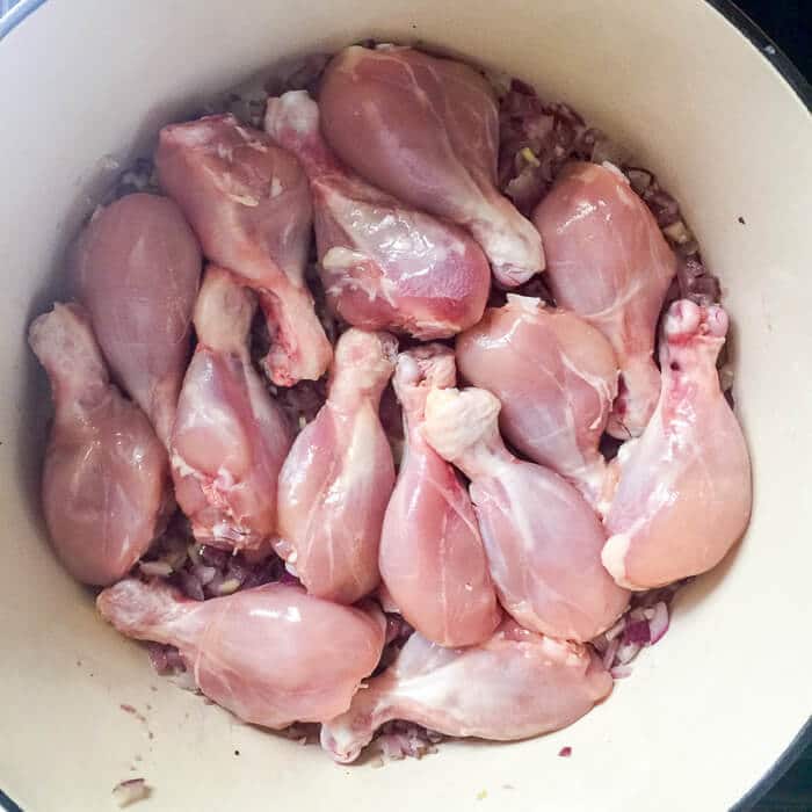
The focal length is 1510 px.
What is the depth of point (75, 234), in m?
0.569
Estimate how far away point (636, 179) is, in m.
0.582
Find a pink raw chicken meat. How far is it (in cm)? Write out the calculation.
Location: (433, 523)
Opposite edges: (414, 349), (449, 644)
Size in the image = sqrt((449 - 414)^2 + (644 - 349)^2) = 297 px
True size ≈ 11.0 cm
Distance from the camera = focal length * true size / size in the image = 1510 * 11.0 / 297 = 55.9 cm
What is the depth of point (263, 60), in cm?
56.9
